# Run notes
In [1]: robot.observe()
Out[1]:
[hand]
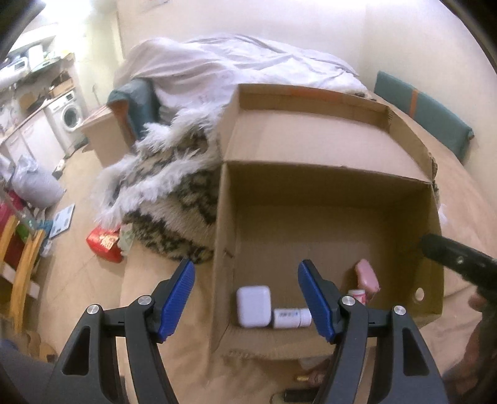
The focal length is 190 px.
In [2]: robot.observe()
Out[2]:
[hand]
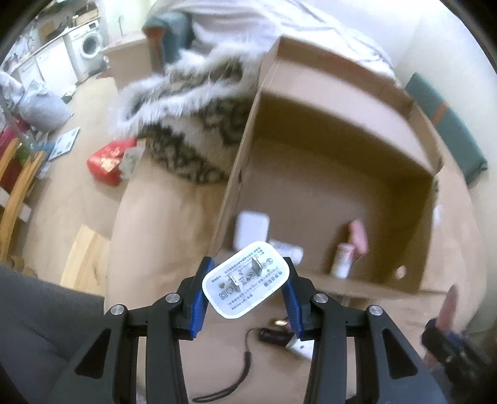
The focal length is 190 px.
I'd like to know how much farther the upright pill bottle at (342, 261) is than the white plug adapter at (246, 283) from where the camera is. 0.157 metres.
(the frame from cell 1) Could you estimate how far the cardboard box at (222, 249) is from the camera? 0.174 metres.
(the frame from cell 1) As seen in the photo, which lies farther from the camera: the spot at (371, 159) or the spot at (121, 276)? The spot at (121, 276).
